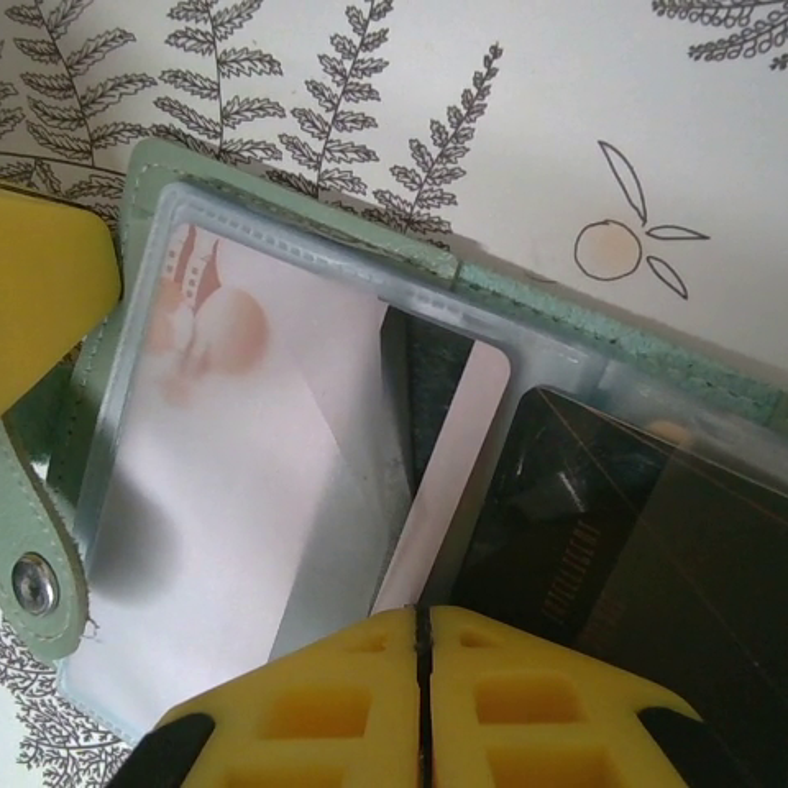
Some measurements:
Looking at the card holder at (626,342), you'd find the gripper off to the left in this shot.
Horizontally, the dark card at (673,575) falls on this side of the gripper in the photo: right
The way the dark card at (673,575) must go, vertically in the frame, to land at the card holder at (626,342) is up.
